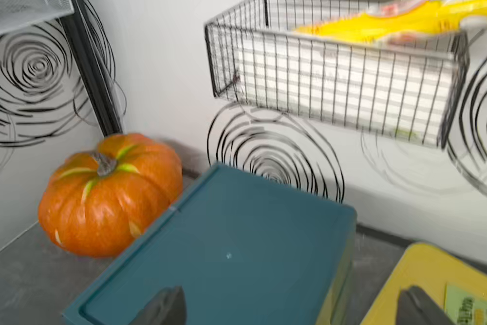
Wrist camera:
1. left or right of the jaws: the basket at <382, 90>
right
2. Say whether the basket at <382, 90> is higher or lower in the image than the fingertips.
higher
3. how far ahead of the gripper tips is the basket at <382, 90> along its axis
0.225 metres
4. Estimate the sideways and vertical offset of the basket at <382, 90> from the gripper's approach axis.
0.085 metres right, 0.029 metres down
